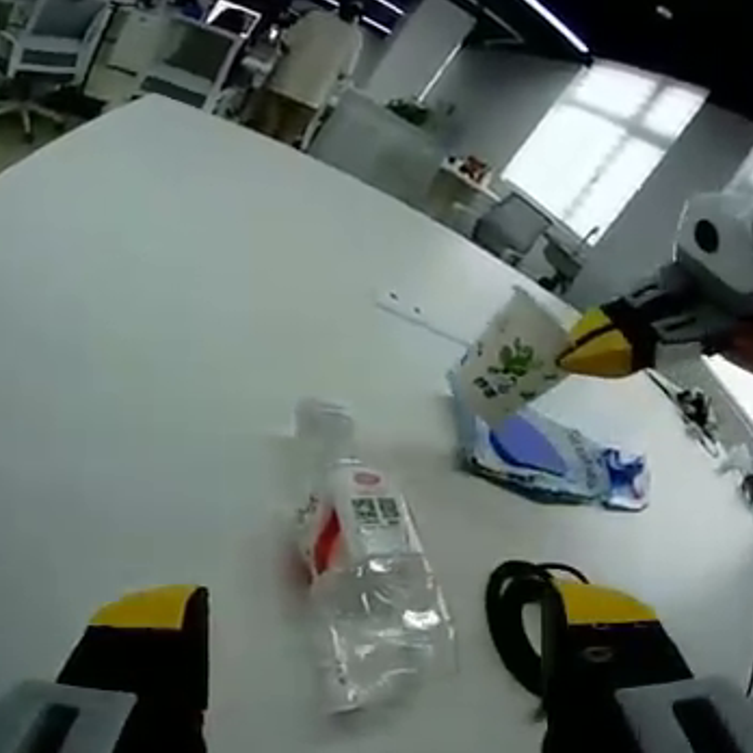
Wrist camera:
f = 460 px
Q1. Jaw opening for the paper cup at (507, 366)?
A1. 2 inches

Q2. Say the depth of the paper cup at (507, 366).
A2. 12 inches

